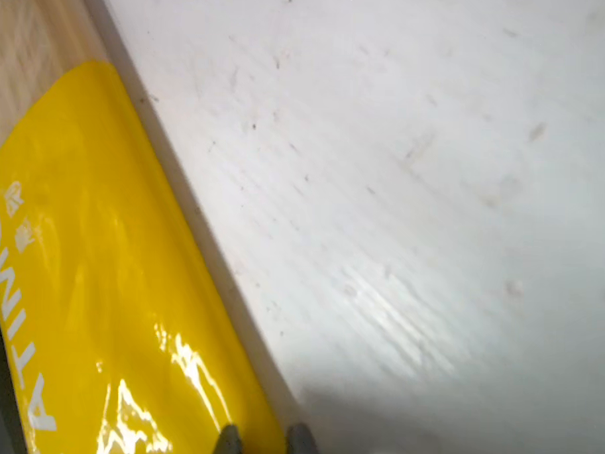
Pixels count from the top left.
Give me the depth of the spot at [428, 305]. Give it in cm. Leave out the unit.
8.7

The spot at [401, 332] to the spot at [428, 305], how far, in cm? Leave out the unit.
0.8

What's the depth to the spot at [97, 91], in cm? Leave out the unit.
12.4

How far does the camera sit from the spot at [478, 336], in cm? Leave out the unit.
8.2

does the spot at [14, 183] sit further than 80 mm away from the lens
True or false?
true

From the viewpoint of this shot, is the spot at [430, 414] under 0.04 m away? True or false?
false

